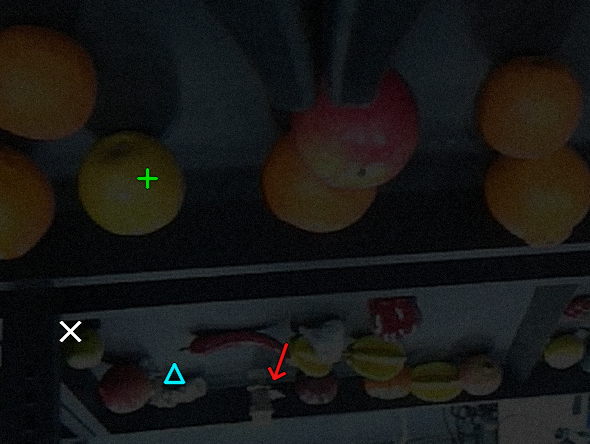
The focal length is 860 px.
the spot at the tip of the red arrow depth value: 5.1 feet
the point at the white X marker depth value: 3.9 feet
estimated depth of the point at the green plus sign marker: 2.2 feet
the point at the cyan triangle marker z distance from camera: 4.9 feet
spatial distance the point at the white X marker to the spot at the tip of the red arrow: 1.6 feet
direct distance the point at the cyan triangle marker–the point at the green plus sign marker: 2.8 feet
